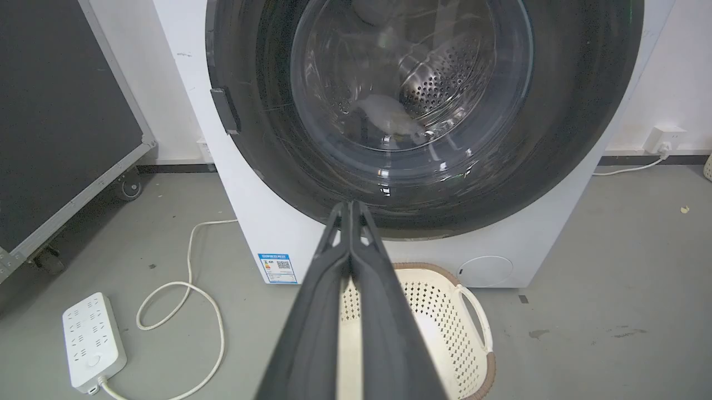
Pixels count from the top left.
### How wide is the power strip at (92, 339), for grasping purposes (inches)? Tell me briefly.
The real-world width of the power strip at (92, 339) is close to 4.6 inches.

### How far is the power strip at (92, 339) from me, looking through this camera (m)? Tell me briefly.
Measured from the camera, the power strip at (92, 339) is 0.569 meters away.

